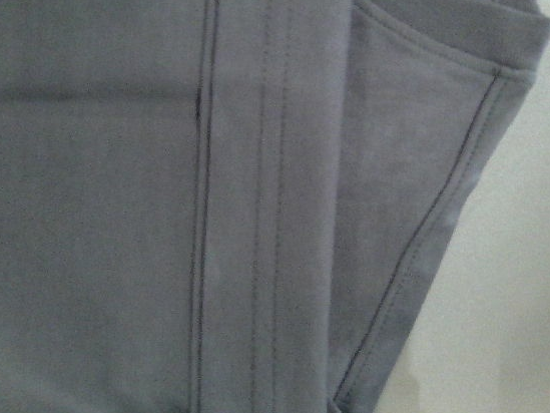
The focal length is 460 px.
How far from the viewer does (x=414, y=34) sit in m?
0.147

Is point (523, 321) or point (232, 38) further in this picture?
point (523, 321)

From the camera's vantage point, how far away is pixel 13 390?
5.00 inches

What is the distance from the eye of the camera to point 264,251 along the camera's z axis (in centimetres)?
13.9

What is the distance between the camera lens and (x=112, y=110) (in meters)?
0.129

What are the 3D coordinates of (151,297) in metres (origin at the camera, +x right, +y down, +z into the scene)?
(-0.035, 0.026, 0.134)

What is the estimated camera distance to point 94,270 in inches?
5.12

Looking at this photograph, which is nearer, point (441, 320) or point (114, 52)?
point (114, 52)

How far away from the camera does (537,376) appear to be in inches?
6.64

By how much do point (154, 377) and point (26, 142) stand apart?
0.242 feet

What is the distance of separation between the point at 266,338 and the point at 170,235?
42 mm

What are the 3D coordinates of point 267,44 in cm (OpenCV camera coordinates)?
(-0.2, -4.8, 13.7)

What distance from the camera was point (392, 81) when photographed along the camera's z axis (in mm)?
146

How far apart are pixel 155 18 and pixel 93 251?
0.067 m

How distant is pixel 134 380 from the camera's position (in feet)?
0.437

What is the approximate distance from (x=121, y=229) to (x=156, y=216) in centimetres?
1.0

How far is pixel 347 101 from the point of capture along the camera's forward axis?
0.472ft

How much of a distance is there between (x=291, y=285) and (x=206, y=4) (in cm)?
8.6

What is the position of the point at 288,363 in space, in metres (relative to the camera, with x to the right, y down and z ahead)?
(0.004, 0.048, 0.141)

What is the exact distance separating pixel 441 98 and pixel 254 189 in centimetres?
6.9
